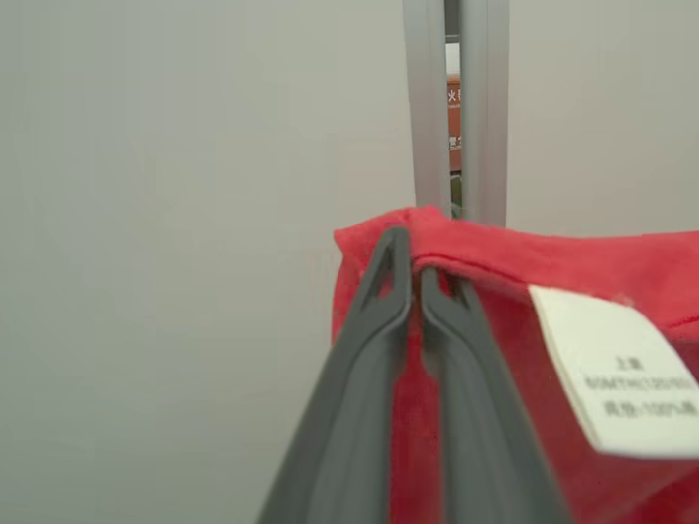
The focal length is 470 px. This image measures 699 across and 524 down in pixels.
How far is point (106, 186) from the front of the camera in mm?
345

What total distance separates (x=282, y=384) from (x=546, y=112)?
1.092ft

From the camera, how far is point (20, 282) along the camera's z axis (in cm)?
36.4

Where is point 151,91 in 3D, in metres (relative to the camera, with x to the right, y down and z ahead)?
(-0.136, -0.119, 0.324)

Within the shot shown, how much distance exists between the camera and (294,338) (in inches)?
16.38

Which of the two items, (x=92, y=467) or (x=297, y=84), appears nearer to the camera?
(x=297, y=84)

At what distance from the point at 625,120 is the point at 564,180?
77 mm

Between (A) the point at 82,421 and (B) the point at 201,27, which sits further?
(A) the point at 82,421

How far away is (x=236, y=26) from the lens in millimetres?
314

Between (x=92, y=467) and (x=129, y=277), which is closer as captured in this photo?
(x=129, y=277)

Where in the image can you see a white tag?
(627,374)

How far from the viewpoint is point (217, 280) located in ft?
1.263

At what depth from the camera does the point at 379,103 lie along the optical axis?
34.8 centimetres

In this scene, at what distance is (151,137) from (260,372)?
0.704ft

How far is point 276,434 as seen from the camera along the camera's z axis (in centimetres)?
45.2

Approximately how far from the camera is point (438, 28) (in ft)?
1.100

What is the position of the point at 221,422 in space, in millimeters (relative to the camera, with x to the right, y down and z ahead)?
(-111, 141, 438)

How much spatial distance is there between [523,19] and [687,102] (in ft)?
0.606
